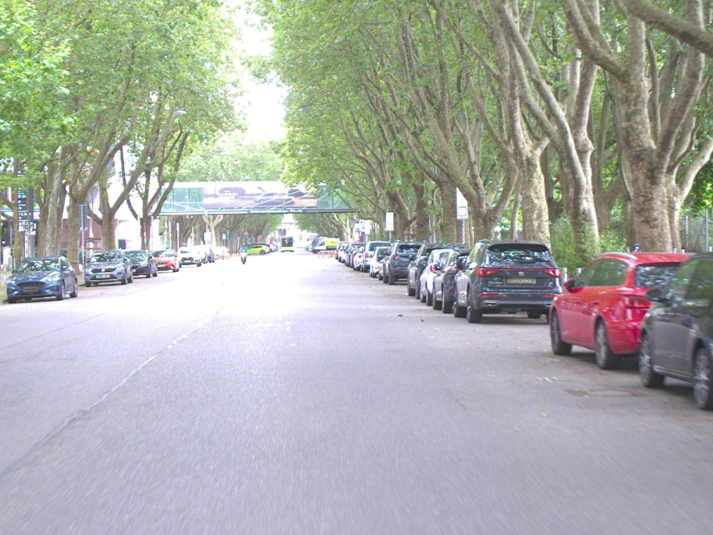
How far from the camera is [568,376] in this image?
62.0ft

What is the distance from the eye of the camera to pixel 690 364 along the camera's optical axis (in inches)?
622

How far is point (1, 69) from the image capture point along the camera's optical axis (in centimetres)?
5464

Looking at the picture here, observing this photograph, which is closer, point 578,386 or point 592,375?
point 578,386

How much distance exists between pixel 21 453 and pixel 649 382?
334 inches

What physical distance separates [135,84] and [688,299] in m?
56.4

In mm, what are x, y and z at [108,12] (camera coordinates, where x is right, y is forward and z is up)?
(-9442, 60720, 9625)

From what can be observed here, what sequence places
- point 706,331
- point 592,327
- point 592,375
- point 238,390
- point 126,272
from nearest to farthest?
1. point 706,331
2. point 238,390
3. point 592,375
4. point 592,327
5. point 126,272

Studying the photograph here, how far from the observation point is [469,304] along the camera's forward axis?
114 feet

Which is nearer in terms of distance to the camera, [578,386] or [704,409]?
[704,409]

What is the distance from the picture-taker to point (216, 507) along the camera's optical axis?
9.37 metres

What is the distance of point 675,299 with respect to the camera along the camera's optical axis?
16.8 meters

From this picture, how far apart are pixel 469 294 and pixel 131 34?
39.7 m

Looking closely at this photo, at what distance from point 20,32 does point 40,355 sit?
30.3 m

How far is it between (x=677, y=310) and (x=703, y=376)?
1276 millimetres

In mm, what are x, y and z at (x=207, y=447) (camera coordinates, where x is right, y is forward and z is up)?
(-1142, 12237, -1369)

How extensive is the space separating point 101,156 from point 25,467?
225ft

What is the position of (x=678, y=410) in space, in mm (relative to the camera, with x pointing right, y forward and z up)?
(2976, 14916, -1316)

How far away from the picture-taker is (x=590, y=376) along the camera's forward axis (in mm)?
18835

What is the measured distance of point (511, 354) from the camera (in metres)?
22.4

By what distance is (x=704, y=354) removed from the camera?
15.2 meters

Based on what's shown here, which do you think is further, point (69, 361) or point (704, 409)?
point (69, 361)

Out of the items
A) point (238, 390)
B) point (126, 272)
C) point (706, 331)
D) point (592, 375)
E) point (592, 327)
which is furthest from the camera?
point (126, 272)
